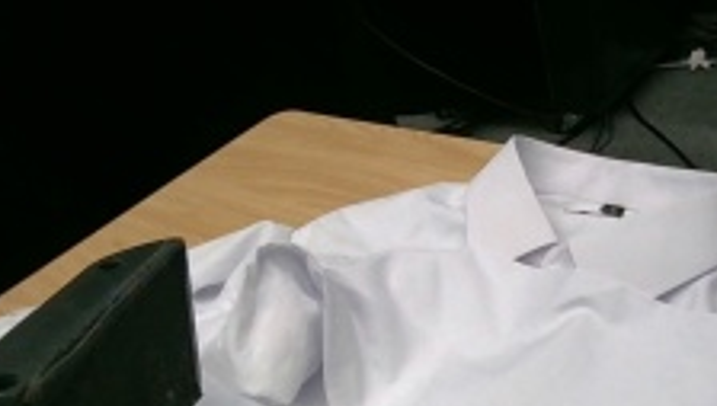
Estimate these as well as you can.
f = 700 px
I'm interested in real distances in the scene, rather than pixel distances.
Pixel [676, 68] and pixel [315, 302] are 181.5 centimeters apart.
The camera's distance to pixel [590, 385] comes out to 32.5 centimeters.
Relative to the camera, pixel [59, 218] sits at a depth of 116.1 centimeters.
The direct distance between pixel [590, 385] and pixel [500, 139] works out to 151.5 centimeters.
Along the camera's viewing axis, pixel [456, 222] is 45.2 centimeters out.
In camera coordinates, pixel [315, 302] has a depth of 37.2 centimeters.
